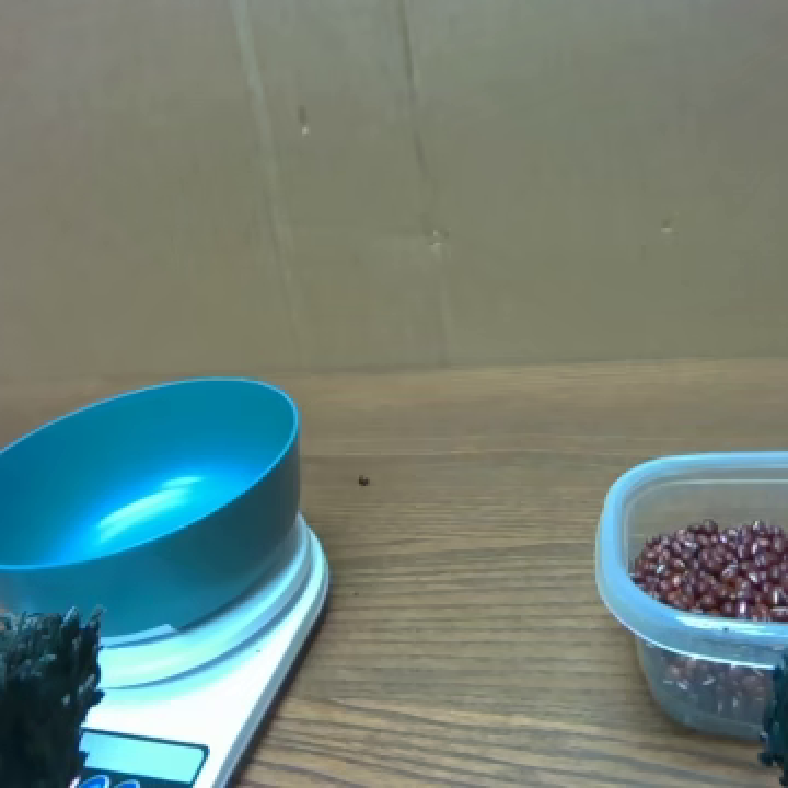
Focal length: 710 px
Prompt: Move the jaws to point at the white scale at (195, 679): how far each way (millimeters)? No need to be exact. Spell it out.
Response: one hundred twelve millimetres left, one hundred seventy-six millimetres down

Prompt: Would you say the blue bowl at (123, 515) is left or right of the gripper?
Response: left

Prompt: How far in the gripper's pointing direction does the white scale lie beyond the fingertips (millimeters)? No need to be exact. Spell it out.
Response: one hundred sixty millimetres

